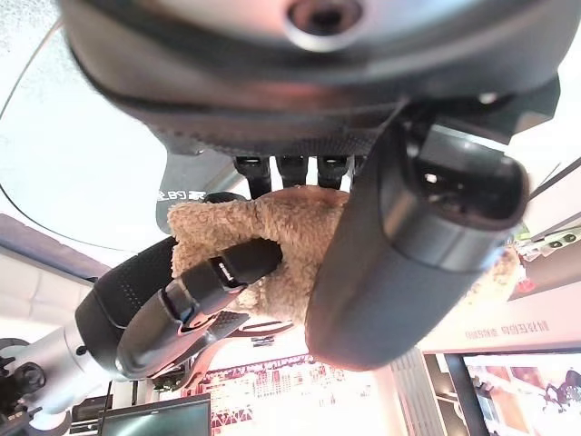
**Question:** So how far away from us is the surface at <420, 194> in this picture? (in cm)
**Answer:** 5.2

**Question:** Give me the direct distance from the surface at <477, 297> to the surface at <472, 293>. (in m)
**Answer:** 0.005

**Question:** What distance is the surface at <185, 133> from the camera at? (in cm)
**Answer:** 6.6

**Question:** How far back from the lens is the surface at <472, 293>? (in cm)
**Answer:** 12.9

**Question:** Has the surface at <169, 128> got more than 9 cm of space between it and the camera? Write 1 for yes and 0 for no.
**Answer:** 0

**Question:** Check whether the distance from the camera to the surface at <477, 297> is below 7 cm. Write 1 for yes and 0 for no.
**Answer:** 0

